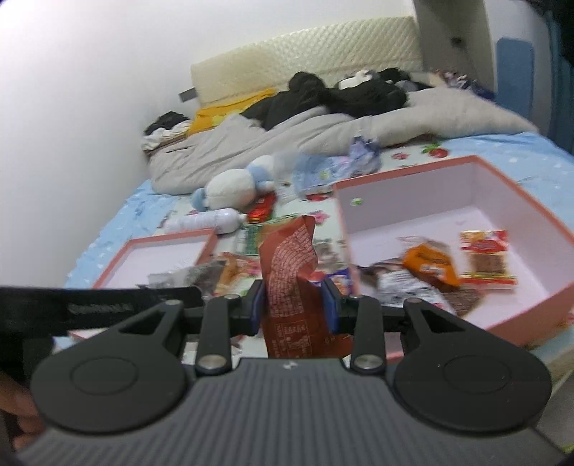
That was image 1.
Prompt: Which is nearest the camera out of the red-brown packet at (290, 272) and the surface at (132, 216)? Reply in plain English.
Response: Looking at the red-brown packet at (290, 272) and the surface at (132, 216), the camera sits closer to the red-brown packet at (290, 272).

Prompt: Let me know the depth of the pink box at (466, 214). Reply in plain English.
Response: Measured from the camera, the pink box at (466, 214) is 46.3 cm away.

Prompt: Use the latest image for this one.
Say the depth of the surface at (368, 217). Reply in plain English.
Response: The surface at (368, 217) has a depth from the camera of 50.6 cm.

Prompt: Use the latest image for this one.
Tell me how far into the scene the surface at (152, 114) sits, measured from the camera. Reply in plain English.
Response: The z-distance from the camera to the surface at (152, 114) is 200.0 cm.

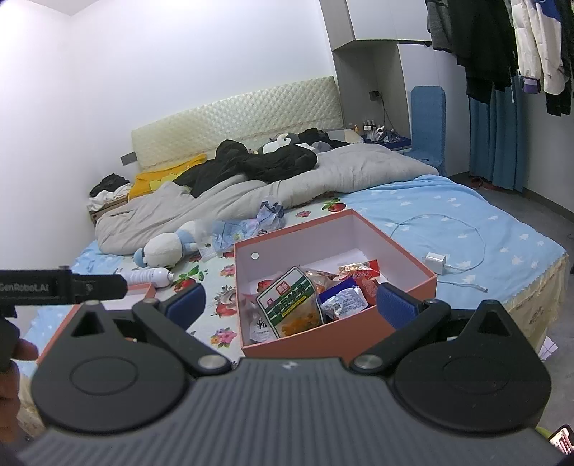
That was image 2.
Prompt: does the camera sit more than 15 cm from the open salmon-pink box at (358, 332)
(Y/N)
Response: Y

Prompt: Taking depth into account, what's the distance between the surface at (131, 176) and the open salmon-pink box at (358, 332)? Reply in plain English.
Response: The vector from the surface at (131, 176) to the open salmon-pink box at (358, 332) has a length of 249.6 cm.

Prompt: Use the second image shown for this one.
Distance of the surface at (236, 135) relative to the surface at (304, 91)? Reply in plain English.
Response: The straight-line distance between the surface at (304, 91) and the surface at (236, 135) is 68.0 cm.

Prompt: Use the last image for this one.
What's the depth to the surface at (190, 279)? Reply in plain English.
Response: Along the camera's viewing axis, the surface at (190, 279) is 72.9 cm out.

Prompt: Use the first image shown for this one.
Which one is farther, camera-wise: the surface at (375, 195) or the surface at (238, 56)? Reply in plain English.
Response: Given the surface at (375, 195) and the surface at (238, 56), the farther one from the lens is the surface at (238, 56).

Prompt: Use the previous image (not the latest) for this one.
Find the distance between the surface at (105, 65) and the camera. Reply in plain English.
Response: From where the picture was taken, the surface at (105, 65) is about 139.0 cm away.

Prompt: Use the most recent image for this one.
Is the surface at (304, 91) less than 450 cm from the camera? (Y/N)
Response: Y

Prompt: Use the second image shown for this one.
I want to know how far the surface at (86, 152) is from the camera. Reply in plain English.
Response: The range from the camera to the surface at (86, 152) is 183.6 cm.

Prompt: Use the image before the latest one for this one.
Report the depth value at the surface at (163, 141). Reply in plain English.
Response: The surface at (163, 141) sits 182.4 cm from the camera.

